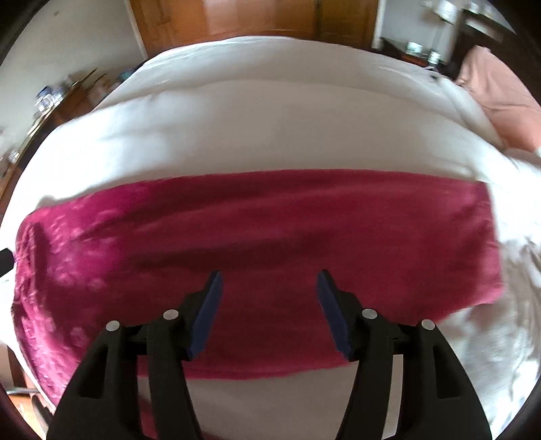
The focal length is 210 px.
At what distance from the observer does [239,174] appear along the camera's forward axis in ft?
0.66

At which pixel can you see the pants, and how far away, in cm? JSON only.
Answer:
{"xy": [271, 237], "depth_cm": 17.3}

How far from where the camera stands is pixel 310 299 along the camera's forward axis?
15.5cm

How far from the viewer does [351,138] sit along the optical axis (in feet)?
0.78

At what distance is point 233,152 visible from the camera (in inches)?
9.25

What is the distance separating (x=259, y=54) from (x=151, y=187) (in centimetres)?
87.6

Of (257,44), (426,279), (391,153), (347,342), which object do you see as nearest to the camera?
(347,342)

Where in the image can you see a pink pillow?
(501, 97)

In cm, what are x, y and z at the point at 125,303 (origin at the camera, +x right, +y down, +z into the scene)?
(-13.8, 7.9, 15.5)

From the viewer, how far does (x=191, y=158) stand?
234 millimetres

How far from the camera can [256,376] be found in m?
0.14

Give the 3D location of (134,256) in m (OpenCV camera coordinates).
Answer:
(-0.131, 0.033, 0.171)

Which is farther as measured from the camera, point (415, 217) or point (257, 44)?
point (257, 44)

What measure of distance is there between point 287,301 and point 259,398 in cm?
10.1

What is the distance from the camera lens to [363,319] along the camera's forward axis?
0.233 ft

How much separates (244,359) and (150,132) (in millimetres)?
312

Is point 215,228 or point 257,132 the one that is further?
point 257,132

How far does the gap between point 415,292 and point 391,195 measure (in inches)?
3.88

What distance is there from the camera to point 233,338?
0.478 ft
